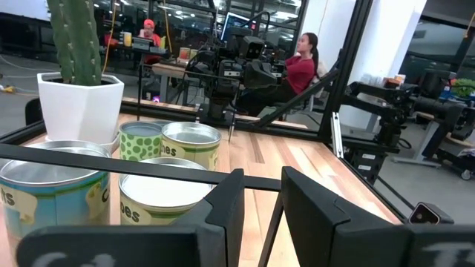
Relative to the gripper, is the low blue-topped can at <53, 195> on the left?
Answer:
yes
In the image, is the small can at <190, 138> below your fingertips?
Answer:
no
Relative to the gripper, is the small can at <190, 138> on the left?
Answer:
yes
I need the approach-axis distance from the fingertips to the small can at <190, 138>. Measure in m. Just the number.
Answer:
0.16
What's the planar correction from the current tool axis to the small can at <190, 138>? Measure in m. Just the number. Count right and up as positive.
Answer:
-0.07, -0.04
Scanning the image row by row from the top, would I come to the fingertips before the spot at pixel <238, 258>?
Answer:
yes
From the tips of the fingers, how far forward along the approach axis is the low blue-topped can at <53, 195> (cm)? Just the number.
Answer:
3
